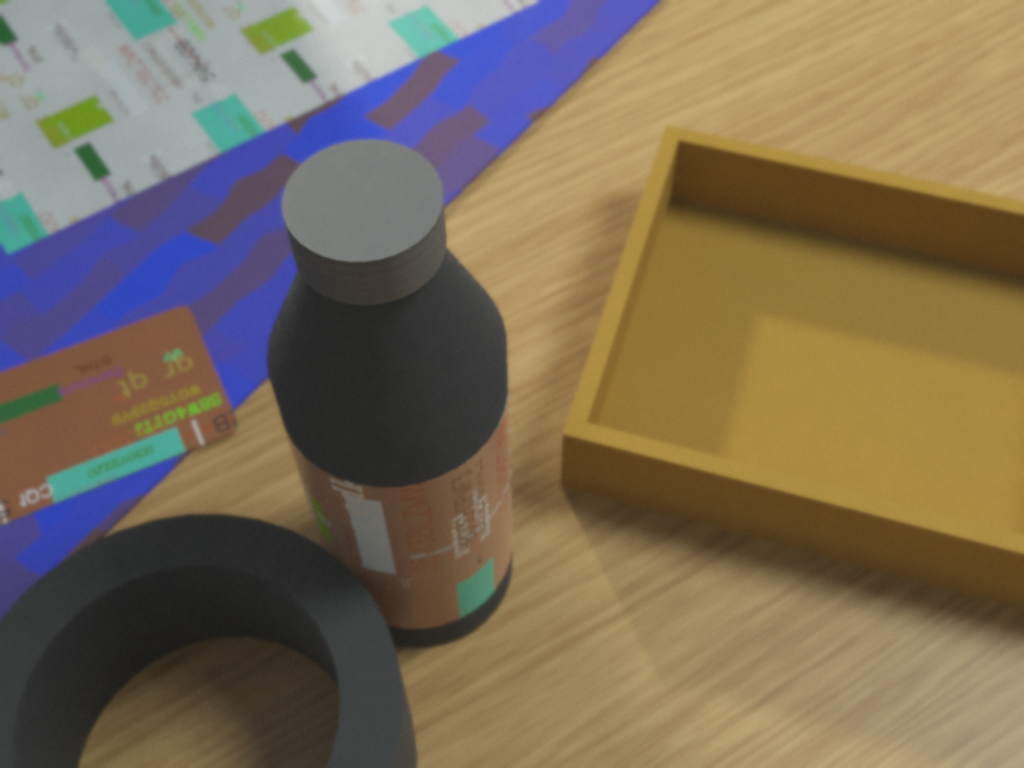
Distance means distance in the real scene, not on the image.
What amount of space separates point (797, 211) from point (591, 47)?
11.1 cm

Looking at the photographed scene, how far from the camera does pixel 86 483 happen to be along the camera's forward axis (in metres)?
0.381

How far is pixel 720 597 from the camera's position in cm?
36.2

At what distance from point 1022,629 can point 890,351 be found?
0.096 m

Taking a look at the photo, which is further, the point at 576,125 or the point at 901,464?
the point at 576,125

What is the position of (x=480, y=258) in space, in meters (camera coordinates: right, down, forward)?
(-0.011, -0.043, 0.430)

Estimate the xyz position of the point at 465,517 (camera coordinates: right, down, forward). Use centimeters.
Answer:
(-1.1, 3.1, 29.8)

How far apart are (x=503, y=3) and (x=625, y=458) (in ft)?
0.732

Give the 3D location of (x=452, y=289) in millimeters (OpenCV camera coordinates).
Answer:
(-12, -19, 253)

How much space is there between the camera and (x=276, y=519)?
377 mm

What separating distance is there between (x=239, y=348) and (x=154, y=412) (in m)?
0.034

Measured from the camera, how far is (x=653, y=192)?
15.91 inches

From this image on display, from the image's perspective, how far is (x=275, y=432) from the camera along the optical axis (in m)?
0.393

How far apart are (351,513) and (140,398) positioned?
0.137 metres

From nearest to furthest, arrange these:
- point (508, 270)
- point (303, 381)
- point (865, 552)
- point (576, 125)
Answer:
point (303, 381)
point (865, 552)
point (508, 270)
point (576, 125)

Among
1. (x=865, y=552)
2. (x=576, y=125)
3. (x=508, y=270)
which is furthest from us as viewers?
(x=576, y=125)

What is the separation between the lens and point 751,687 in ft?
1.139

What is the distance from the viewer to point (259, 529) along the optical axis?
0.322 m

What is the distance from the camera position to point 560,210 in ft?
1.447

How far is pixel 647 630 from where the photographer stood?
1.169 feet

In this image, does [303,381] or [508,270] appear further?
[508,270]

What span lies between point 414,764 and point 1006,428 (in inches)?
8.08
